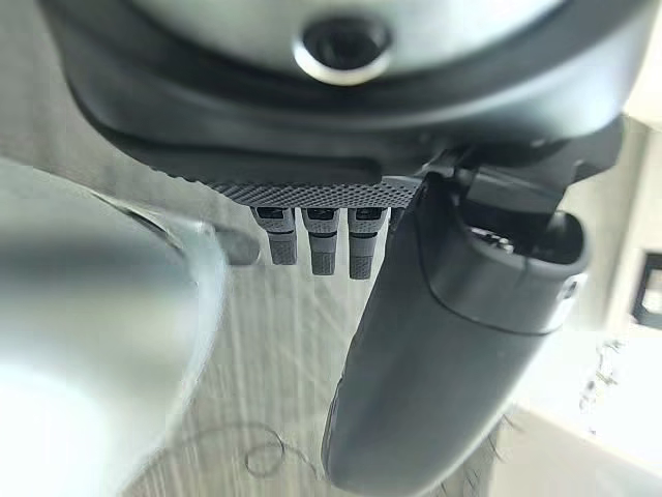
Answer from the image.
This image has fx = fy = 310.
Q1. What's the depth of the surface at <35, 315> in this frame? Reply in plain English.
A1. The camera is separated from the surface at <35, 315> by 6.6 in.

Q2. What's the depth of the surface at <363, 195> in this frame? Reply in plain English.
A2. The camera is separated from the surface at <363, 195> by 3.4 in.

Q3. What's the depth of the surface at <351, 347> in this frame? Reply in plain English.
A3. The camera is separated from the surface at <351, 347> by 3.4 in.

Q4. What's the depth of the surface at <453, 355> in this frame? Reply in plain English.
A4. The camera is separated from the surface at <453, 355> by 2.6 in.

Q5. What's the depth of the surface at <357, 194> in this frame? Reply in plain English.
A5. The camera is separated from the surface at <357, 194> by 3.4 in.

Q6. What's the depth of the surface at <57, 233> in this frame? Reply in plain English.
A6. The camera is separated from the surface at <57, 233> by 7.5 in.

